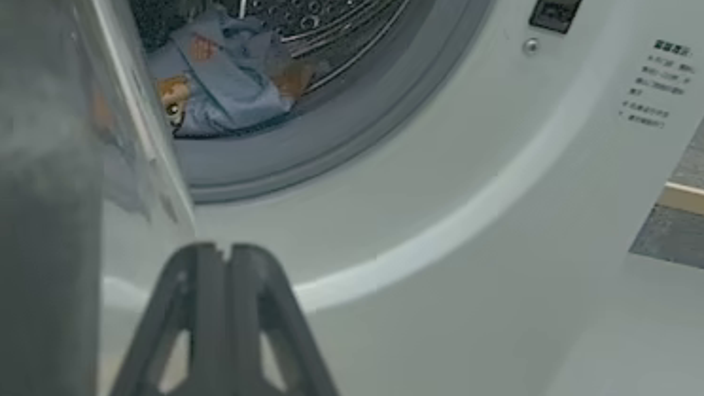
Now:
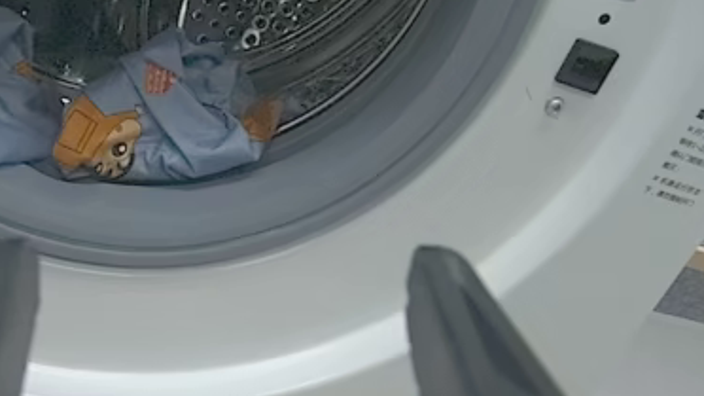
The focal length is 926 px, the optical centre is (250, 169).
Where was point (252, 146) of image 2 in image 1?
[283, 100]
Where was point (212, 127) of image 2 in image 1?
[248, 86]
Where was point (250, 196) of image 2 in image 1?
[281, 140]
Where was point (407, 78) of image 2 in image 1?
[404, 31]
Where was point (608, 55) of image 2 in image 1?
out of view
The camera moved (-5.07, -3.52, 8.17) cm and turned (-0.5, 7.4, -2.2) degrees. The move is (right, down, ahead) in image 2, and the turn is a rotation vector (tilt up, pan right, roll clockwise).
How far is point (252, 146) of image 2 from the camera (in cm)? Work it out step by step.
In image 1: (283, 100)
Lens distortion: small
Without the rotation = (283, 100) rotated by (0.5, -7.4, 2.2) degrees = (166, 91)
Disparity in x = 166 - 252 = -86 px
Pixels from centre = 166 - 250 = -84 px
Depth = (focal length * move right - pixels from centre * move ahead) / disparity = (926 * (-5.07) - (-84) * 8.17) / (-86) = (-4694.82 - (-686.28)) / (-86) = -4008.54 / (-86) = 46.6 cm
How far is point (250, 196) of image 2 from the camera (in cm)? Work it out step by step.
In image 1: (281, 140)
Lens distortion: small
Without the rotation = (281, 140) rotated by (0.5, -7.4, 2.2) degrees = (162, 131)
Disparity in x = 162 - 250 = -88 px
Pixels from centre = 162 - 250 = -88 px
Depth = (focal length * move right - pixels from centre * move ahead) / disparity = (926 * (-5.07) - (-88) * 8.17) / (-88) = (-4694.82 - (-718.96)) / (-88) = -3975.86 / (-88) = 45.2 cm
